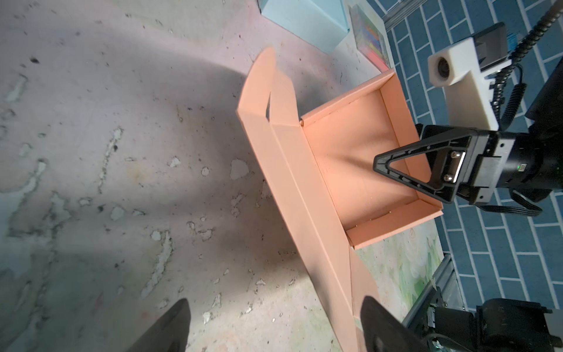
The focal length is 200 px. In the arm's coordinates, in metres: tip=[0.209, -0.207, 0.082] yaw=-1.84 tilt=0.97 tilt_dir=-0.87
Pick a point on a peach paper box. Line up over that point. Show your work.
Peach paper box: pixel (343, 207)
Spot straight below the gripper: (208, 288)
Gap right in the image ≈ 0.164 m
Gap up in the image ≈ 0.075 m
Image right, in the arm's axes = (cos(yaw), sin(yaw)) = (cos(-1.84), sin(-1.84)) = (-0.266, -0.964)
Image up, in the arm's axes = (-sin(yaw), cos(yaw)) = (0.964, -0.266)
Move = gap right · image right + gap up · image up = 0.164 · (-0.266, -0.964) + 0.075 · (0.964, -0.266) = (0.029, -0.178) m
Goal = tip + move = (0.209, -0.207) + (0.029, -0.178) = (0.238, -0.385) m
Distance to move = √(0.029² + (-0.178)²) = 0.180 m
Lined up before the move (within 0.02 m)? 0.180 ≥ 0.02, so no
